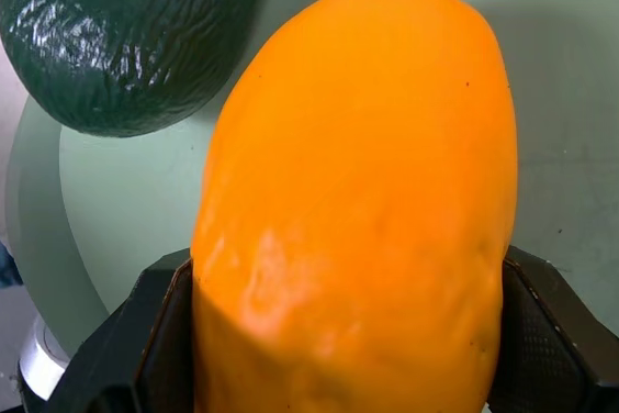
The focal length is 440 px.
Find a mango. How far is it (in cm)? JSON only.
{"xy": [360, 221], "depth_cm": 6.1}
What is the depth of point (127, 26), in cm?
9.0
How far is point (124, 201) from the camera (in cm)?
15.1
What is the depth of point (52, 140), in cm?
16.7
